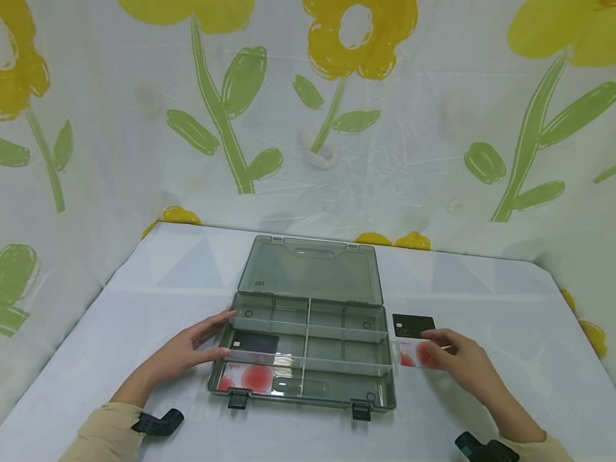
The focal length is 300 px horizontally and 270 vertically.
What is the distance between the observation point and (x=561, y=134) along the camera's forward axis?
549 mm

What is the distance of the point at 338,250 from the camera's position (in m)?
0.74

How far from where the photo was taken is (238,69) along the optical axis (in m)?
0.53

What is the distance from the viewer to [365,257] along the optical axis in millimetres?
735

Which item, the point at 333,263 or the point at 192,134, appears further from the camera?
the point at 333,263

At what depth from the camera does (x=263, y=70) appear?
532mm

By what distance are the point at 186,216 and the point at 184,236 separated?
2.50 inches

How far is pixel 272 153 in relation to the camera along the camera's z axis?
647 mm

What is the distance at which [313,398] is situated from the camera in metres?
0.50

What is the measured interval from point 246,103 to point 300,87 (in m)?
0.11

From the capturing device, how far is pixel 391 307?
65.0cm

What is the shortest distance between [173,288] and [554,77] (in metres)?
0.82

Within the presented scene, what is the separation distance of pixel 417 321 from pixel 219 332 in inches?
15.51

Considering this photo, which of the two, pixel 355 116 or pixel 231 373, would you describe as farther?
pixel 355 116

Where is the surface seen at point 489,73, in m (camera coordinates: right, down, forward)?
(0.303, -0.292, 0.503)

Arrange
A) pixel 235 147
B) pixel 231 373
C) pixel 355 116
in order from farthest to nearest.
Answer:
pixel 235 147
pixel 355 116
pixel 231 373

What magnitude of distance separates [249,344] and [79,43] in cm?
60.8

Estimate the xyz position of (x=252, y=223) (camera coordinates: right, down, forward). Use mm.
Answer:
(-147, -21, 792)

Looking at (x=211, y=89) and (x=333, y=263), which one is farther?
(x=333, y=263)

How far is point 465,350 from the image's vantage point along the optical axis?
0.47 metres

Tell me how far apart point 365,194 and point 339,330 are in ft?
1.09

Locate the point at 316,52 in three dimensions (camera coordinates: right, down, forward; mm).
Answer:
(14, -337, 511)

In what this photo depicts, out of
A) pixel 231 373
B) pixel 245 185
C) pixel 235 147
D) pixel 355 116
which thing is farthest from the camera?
pixel 245 185
